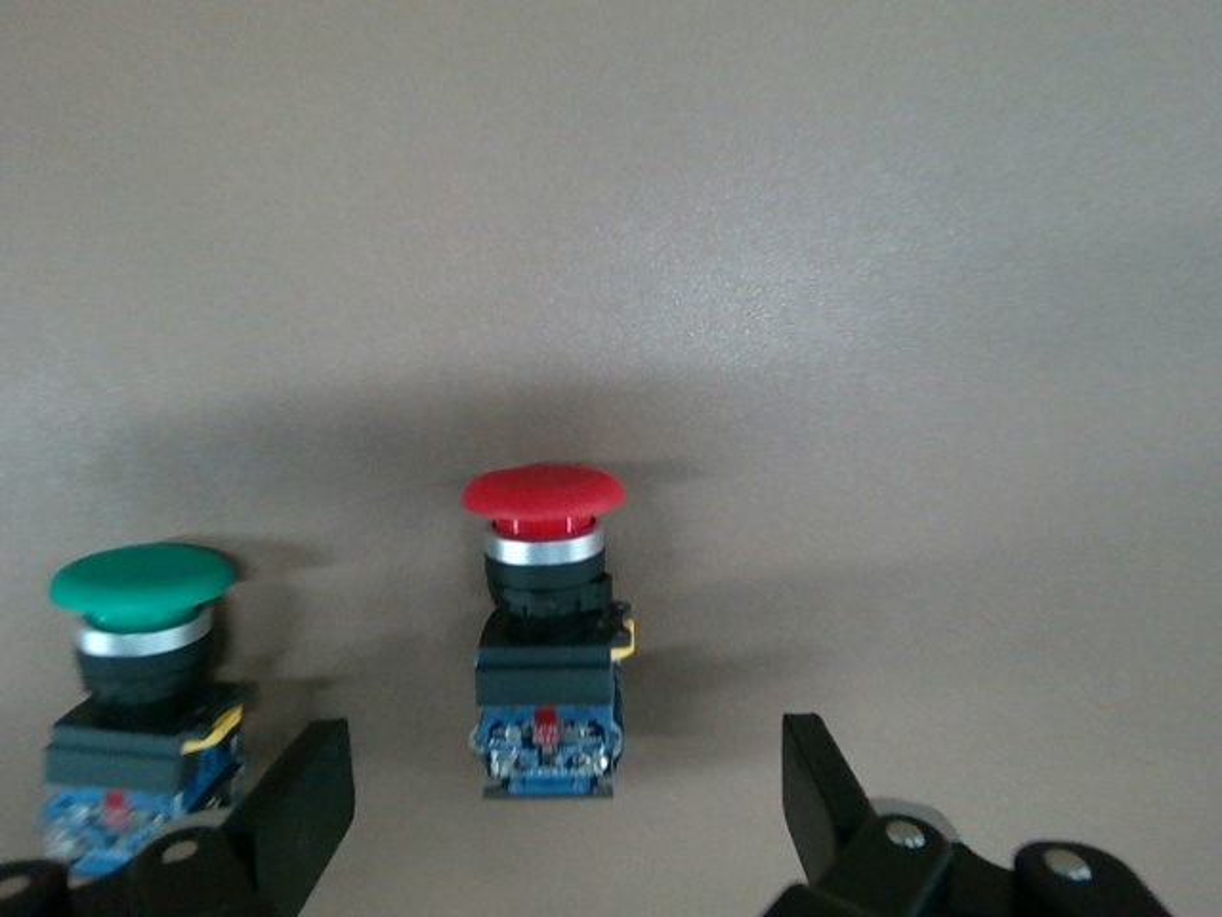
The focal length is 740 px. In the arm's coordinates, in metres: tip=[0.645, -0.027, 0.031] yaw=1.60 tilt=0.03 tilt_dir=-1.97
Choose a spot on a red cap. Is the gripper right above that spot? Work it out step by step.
Red cap: pixel (531, 501)
Where the gripper would land: (571, 701)
Offset right in the image ~ -0.009 m
Offset up in the image ~ 0.050 m
Image right, in the arm's axes = (cos(yaw), sin(yaw)) = (cos(1.60), sin(1.60)) = (-0.029, 1.000)
Image up, in the arm's axes = (-sin(yaw), cos(yaw)) = (-1.000, -0.029)
Move = offset right * image right + offset up * image up = -0.009 * (-0.029, 1.000) + 0.050 * (-1.000, -0.029) = (-0.050, -0.010) m
Target = tip + move = (0.645, -0.027) + (-0.050, -0.010) = (0.595, -0.037) m
Distance to move = sqrt((-0.050)**2 + (-0.010)**2) = 0.051 m
Lined up (within 0.02 m)? 0.051 >= 0.02, so no
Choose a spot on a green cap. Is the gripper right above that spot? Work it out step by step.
Green cap: pixel (142, 587)
Where the gripper would land: (571, 701)
Offset right in the image ~ -0.104 m
Offset up in the image ~ 0.029 m
Image right, in the arm's axes = (cos(yaw), sin(yaw)) = (cos(1.60), sin(1.60)) = (-0.029, 1.000)
Image up, in the arm's axes = (-sin(yaw), cos(yaw)) = (-1.000, -0.029)
Move = offset right * image right + offset up * image up = -0.104 * (-0.029, 1.000) + 0.029 * (-1.000, -0.029) = (-0.026, -0.105) m
Target = tip + move = (0.645, -0.027) + (-0.026, -0.105) = (0.619, -0.132) m
Distance to move = sqrt((-0.026)**2 + (-0.105)**2) = 0.108 m
Lined up (within 0.02 m)? 0.108 >= 0.02, so no
